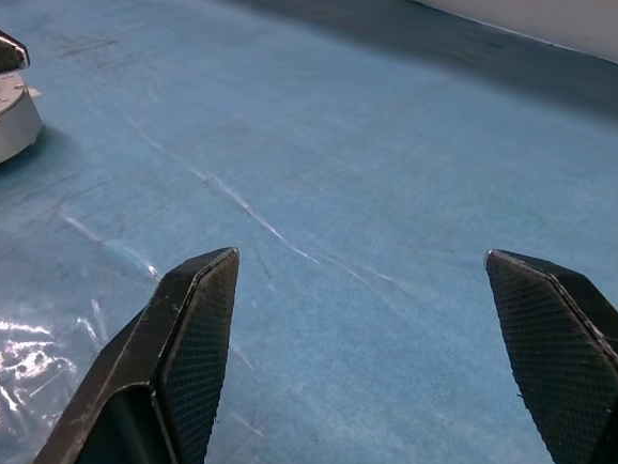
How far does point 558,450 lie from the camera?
7.4 cm

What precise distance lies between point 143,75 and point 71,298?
248mm

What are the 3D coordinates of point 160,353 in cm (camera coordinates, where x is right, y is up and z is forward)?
(-2.2, -1.8, 6.4)

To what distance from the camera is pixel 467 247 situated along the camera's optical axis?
0.216 metres

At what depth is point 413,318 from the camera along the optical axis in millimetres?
183

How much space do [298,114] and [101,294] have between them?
0.195 m

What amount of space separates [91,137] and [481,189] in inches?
10.22

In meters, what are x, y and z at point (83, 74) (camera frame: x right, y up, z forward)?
(-0.196, 0.138, 0.366)

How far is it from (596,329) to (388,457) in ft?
0.319

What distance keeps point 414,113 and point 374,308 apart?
0.195m

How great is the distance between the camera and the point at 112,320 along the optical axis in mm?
179

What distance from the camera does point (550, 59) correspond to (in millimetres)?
423

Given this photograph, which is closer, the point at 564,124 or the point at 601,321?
the point at 601,321

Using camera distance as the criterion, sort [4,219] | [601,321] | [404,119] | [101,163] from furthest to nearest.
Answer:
[404,119], [101,163], [4,219], [601,321]

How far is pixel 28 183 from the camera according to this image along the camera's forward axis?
9.77 inches

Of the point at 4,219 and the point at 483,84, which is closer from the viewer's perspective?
the point at 4,219

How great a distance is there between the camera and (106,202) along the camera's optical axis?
0.775 feet

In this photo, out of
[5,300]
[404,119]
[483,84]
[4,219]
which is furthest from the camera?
[483,84]

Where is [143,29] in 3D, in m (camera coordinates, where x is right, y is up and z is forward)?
(-0.179, 0.219, 0.451)

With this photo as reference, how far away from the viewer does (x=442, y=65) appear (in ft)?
1.310

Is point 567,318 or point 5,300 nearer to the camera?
point 567,318

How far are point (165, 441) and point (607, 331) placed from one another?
2.79 inches

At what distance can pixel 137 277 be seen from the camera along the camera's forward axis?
0.196 metres
